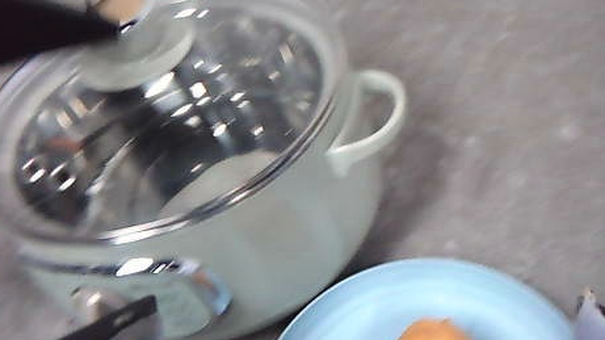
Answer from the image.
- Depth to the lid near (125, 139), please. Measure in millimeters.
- 452mm
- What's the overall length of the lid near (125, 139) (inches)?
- 8.9in
